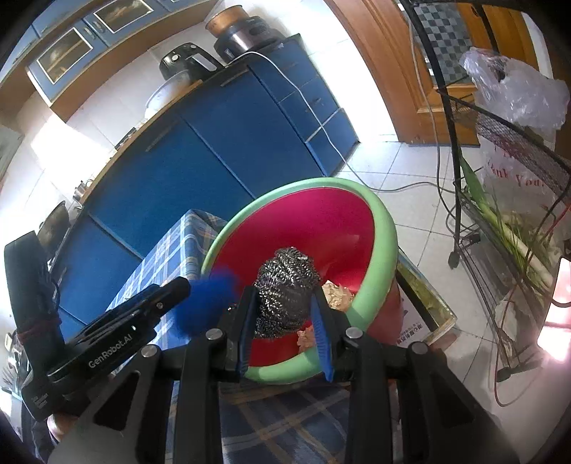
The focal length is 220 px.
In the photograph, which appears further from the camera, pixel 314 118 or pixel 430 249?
pixel 314 118

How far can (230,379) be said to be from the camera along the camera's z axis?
6.4 cm

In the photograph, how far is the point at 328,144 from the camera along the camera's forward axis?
1.087 meters

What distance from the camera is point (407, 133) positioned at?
2.964 feet

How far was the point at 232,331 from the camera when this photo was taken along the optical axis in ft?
0.267

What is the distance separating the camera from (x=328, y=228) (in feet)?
1.059

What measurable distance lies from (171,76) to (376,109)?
1.071 metres

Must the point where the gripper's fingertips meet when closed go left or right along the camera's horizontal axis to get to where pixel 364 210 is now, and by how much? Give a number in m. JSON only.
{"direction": "right", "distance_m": 0.085}

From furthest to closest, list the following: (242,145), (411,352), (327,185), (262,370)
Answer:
(242,145) > (327,185) > (262,370) > (411,352)

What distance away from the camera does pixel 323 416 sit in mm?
178

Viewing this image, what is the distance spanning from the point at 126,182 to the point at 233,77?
57.2 cm

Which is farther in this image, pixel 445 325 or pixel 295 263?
pixel 445 325

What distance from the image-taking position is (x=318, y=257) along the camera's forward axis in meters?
0.375

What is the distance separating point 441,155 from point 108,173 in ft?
4.477

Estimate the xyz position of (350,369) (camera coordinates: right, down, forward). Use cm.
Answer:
(2.3, 4.6, 6.3)

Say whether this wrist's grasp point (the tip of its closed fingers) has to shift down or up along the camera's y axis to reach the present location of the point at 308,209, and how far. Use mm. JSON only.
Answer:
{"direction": "up", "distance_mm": 74}

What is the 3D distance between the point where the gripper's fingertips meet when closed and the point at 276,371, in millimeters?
63

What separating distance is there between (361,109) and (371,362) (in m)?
1.292

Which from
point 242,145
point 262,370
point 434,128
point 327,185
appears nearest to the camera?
point 262,370

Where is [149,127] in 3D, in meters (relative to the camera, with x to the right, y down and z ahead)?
(-0.447, -0.362, 0.567)

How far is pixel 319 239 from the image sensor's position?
1.136ft

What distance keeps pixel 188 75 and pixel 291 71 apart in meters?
0.508

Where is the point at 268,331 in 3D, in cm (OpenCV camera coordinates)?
(-0.9, 5.6, 12.1)

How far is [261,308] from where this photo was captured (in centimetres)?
12.0

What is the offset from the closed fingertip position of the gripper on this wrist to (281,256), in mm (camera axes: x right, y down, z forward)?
(-2, -25, 1)

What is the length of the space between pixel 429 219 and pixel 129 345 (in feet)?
2.873

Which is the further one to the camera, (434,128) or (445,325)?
(434,128)
